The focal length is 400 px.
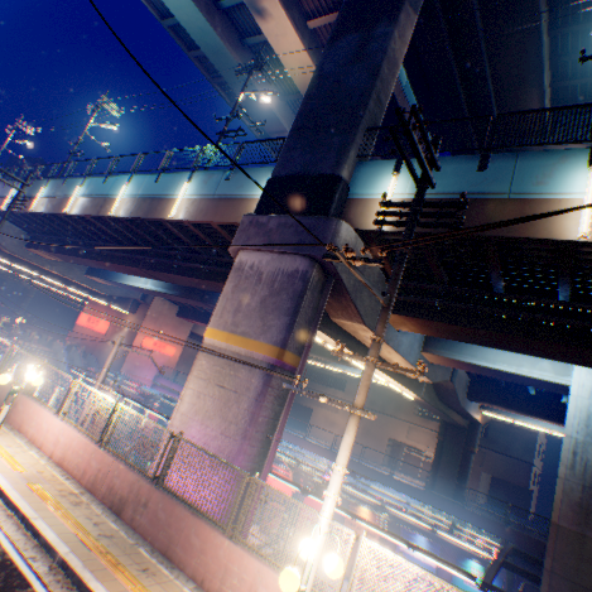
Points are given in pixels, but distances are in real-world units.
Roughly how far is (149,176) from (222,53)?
11883mm

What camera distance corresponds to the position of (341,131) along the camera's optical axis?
13398mm

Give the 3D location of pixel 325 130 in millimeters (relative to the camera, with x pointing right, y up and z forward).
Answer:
(1025, 5796, 13848)

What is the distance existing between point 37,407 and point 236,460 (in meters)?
7.37

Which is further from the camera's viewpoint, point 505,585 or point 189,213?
point 505,585

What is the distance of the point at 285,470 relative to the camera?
108 feet

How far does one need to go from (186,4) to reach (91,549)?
89.3ft

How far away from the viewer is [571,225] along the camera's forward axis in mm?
9251

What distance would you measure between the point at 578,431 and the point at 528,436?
32.9 m

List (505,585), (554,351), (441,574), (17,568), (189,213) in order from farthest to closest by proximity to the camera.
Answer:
(441,574)
(505,585)
(189,213)
(554,351)
(17,568)

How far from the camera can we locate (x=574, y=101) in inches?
936

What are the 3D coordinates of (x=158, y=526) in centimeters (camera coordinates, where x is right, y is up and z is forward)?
(-302, -507, 918)

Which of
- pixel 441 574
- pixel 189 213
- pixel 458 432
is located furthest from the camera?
pixel 458 432

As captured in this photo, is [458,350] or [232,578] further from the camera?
[458,350]

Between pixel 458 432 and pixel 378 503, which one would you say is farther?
pixel 458 432

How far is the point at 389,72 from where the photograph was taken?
14340mm

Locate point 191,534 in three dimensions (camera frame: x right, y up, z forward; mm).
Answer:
(-2175, -4951, 8676)

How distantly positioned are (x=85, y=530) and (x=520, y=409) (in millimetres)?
25330

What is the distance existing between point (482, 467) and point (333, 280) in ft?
136

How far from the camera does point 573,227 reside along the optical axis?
920cm

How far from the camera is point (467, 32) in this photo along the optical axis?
20021 mm

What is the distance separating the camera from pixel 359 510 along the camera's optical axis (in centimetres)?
2910

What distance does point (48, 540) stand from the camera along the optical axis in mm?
7949
